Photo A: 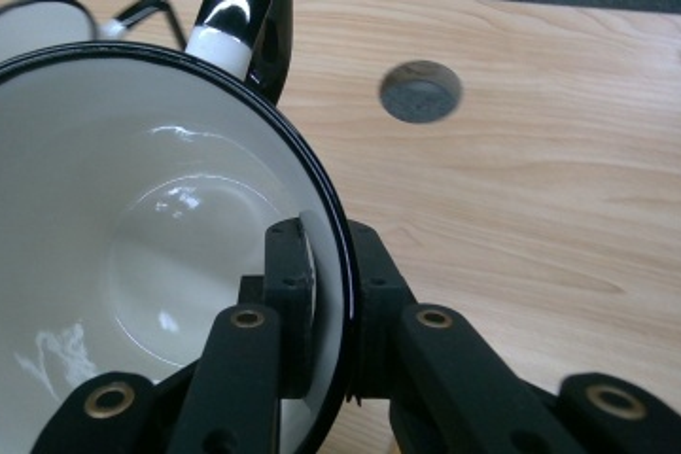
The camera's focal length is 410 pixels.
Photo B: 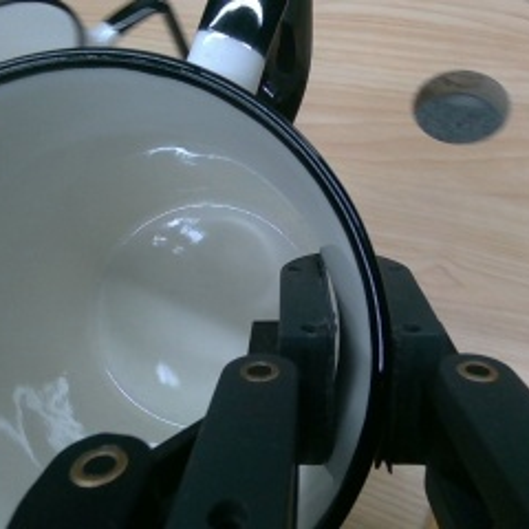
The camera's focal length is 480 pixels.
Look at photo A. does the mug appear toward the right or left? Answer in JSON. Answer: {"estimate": "left"}
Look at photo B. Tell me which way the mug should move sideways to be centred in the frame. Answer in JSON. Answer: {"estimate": "right"}
